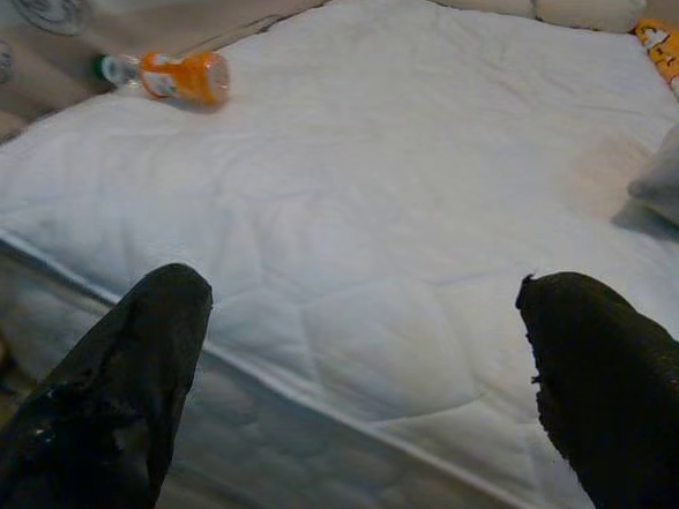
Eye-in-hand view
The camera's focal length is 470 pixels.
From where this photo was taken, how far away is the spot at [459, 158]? 50.2 centimetres from the camera.
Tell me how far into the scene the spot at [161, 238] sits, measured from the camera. Close to 38.0 centimetres.
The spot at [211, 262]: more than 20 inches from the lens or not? no
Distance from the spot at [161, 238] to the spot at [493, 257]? Roughly 27.2 centimetres.
